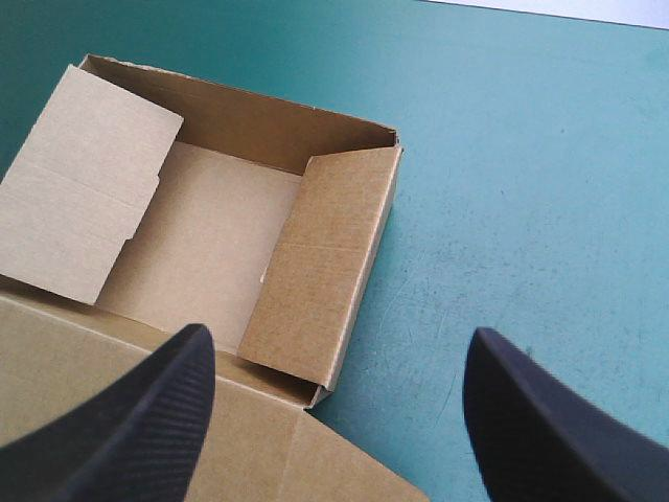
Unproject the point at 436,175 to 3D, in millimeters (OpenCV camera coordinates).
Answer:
(98, -49, 491)

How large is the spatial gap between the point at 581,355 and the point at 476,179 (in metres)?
0.175

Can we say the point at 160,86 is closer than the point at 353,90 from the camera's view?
Yes

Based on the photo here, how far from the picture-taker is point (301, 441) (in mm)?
283

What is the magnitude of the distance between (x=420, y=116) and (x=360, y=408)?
28.2 cm

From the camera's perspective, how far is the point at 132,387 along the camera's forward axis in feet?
0.294

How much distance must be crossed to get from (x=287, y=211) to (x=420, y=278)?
5.45 inches

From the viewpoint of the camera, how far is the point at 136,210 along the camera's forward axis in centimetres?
40.6

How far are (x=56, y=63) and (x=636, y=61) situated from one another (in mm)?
612

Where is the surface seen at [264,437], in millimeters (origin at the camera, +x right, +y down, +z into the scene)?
(-37, 116, 286)

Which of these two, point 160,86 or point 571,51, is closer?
point 160,86

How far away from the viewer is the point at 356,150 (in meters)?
0.424

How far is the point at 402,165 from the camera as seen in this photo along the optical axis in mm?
498

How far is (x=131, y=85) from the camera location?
44.1 cm

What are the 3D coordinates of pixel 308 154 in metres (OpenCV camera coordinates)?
(-0.022, -0.065, 0.459)

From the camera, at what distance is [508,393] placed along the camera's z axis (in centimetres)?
9.5

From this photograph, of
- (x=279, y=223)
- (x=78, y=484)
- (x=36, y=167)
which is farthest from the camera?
(x=279, y=223)

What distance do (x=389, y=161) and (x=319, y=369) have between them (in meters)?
0.157

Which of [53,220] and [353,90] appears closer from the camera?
[53,220]

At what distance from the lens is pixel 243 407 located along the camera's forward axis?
11.49 inches

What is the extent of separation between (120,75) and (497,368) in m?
0.420

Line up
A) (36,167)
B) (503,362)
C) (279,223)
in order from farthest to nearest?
(279,223) > (36,167) > (503,362)

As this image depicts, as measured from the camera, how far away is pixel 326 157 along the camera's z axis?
435mm
